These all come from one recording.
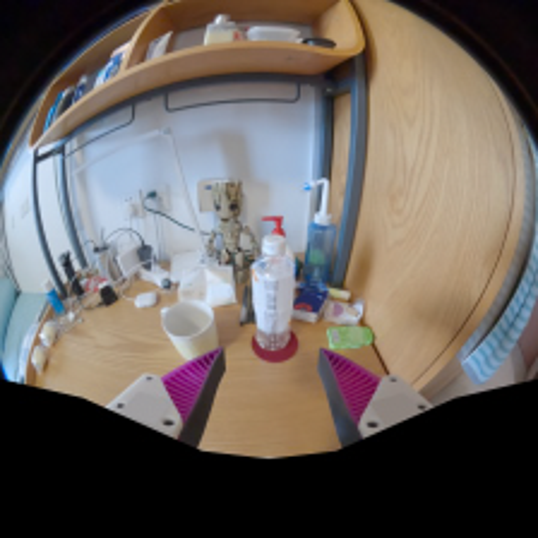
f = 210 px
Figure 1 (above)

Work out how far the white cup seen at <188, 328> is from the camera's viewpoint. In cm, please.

36.5

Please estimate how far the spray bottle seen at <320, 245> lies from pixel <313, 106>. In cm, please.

39.3

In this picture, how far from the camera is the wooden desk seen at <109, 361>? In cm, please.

29.6

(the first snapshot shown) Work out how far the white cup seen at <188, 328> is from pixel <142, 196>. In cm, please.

41.0

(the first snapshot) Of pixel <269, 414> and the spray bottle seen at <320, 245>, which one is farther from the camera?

spray bottle seen at <320, 245>

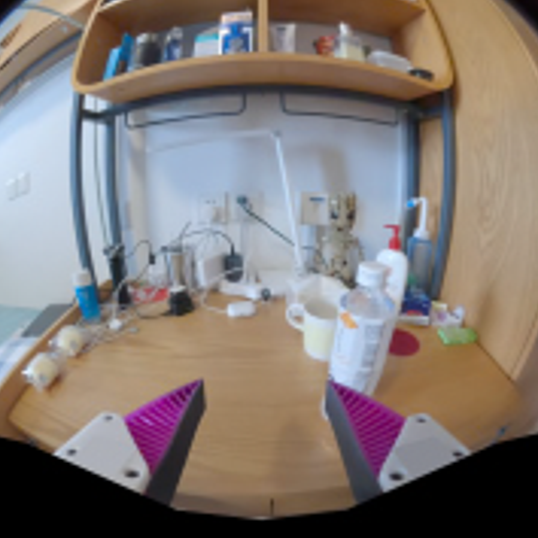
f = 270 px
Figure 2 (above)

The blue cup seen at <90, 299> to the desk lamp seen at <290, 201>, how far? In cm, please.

51.4

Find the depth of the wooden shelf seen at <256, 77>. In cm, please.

44.2

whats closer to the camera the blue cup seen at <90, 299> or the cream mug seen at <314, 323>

cream mug

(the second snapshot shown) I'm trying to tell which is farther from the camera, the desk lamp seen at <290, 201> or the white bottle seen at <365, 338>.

desk lamp

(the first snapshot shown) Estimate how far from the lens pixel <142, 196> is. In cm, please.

49.9

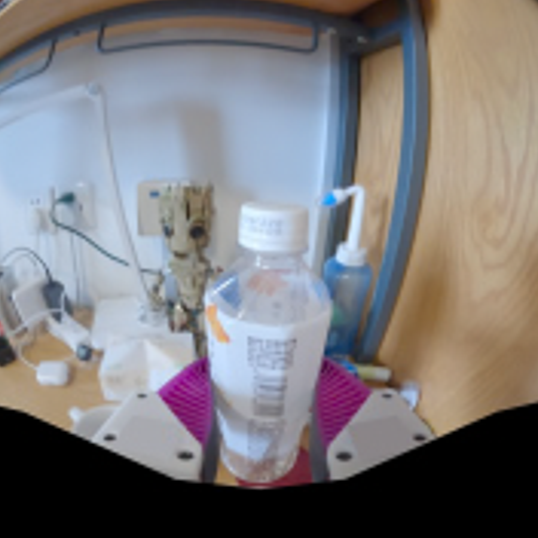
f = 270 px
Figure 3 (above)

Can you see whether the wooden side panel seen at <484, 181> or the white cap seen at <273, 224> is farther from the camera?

wooden side panel

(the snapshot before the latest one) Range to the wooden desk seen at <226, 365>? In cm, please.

40.4

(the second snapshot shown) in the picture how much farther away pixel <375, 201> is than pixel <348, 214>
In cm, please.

15.1

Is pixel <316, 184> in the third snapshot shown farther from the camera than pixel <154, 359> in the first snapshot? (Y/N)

Y

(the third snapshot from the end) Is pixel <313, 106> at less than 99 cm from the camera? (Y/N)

Y

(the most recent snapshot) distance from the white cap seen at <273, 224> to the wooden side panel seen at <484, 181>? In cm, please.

23.2

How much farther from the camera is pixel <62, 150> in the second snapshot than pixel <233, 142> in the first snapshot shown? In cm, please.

14.6

